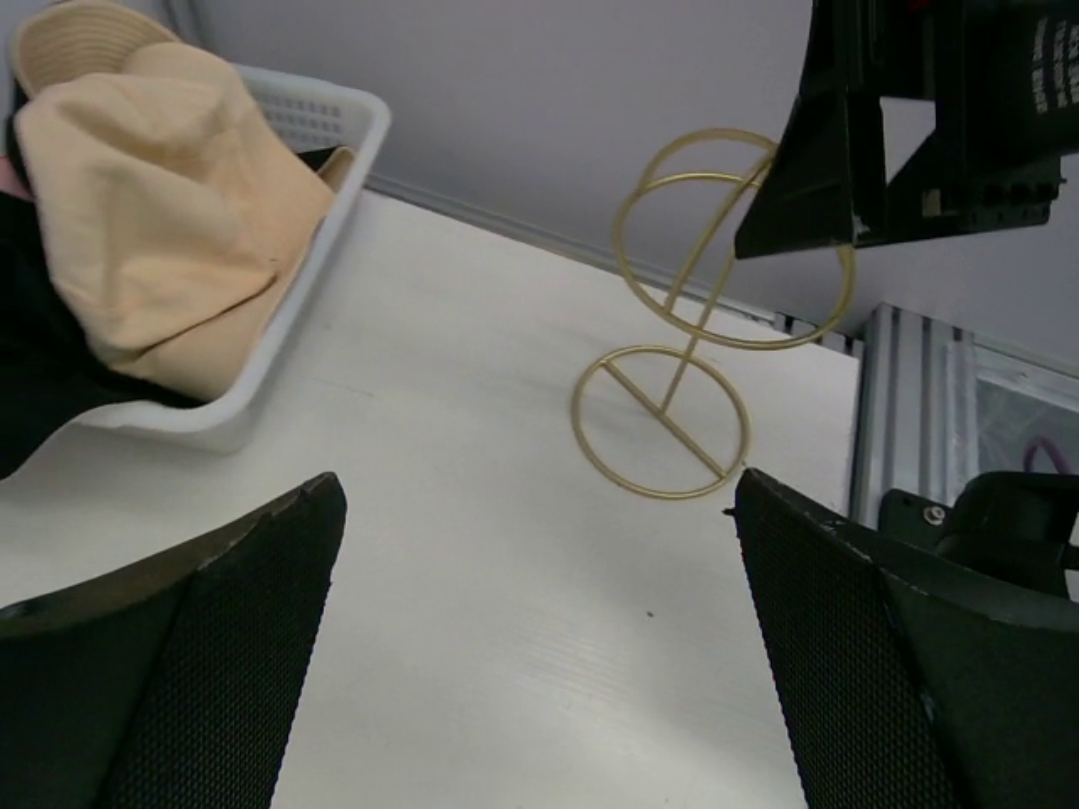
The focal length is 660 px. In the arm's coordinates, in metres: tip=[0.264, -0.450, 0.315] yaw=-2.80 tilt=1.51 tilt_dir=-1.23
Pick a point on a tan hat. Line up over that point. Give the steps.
Tan hat: pixel (157, 187)
Going straight down, the gripper lands at: (494, 735)
Offset right in the picture ≈ -0.220 m
Offset up in the picture ≈ 0.266 m
Picture right, in the arm's axes = (cos(yaw), sin(yaw)) = (cos(-2.80), sin(-2.80)) = (-0.942, -0.335)
Picture up, in the arm's axes = (-sin(yaw), cos(yaw)) = (0.335, -0.942)
Move = offset right × picture right + offset up × picture up = -0.220 × (-0.942, -0.335) + 0.266 × (0.335, -0.942) = (0.296, -0.177) m
New position = tip + move = (0.264, -0.450) + (0.296, -0.177) = (0.560, -0.627) m
Length of the move = √(0.296² + (-0.177)²) = 0.345 m
Lined up before the move (within 0.02 m)? 0.345 ≥ 0.02, so no
